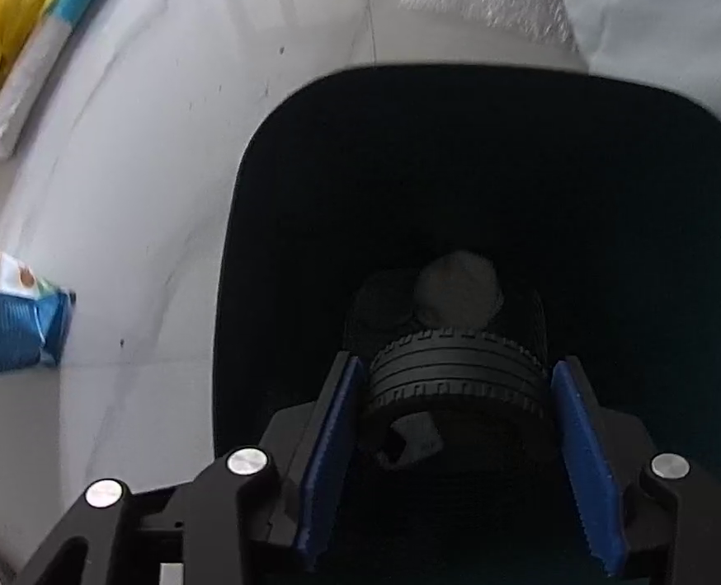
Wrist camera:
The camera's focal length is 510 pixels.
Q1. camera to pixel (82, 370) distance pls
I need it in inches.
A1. Roughly 17.9 in.

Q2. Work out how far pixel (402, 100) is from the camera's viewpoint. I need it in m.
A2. Roughly 0.186 m.

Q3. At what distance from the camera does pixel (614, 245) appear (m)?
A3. Roughly 0.289 m.

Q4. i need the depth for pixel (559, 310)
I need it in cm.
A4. Roughly 39.9 cm.

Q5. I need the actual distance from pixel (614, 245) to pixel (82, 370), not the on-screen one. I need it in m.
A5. Roughly 0.485 m.

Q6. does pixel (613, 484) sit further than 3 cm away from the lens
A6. Yes.

